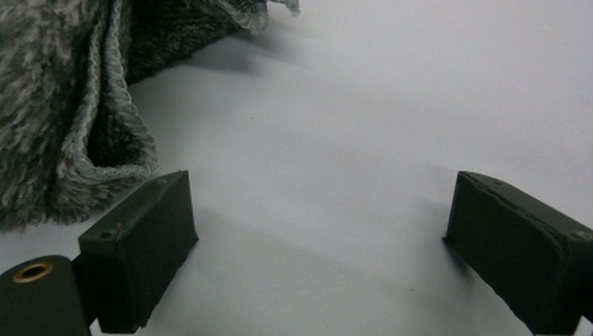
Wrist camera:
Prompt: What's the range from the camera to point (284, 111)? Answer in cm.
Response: Point (284, 111) sits about 12.4cm away.

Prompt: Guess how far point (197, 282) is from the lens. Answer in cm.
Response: 9.3cm or so.

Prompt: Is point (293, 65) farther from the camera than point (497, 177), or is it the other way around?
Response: point (293, 65)

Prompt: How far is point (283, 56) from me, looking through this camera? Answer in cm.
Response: It's about 13.9cm away.

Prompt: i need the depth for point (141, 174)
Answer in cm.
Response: I'd estimate 9.2cm.

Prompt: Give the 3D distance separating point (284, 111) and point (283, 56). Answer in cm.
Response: Roughly 3.1cm in a straight line.

